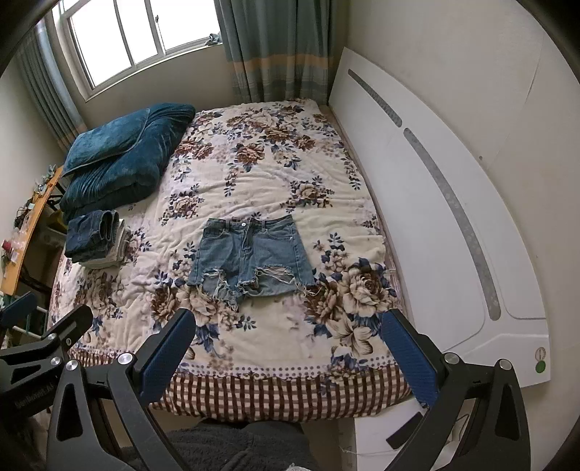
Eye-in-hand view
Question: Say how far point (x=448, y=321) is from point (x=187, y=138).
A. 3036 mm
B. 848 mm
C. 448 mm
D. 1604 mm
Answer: D. 1604 mm

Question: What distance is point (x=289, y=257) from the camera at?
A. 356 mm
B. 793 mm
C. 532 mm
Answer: B. 793 mm

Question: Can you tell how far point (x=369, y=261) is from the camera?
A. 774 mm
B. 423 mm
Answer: A. 774 mm

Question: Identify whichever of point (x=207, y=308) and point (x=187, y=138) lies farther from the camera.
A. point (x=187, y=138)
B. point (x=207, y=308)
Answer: A. point (x=187, y=138)

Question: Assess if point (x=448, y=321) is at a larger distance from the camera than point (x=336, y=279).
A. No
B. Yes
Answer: A. No

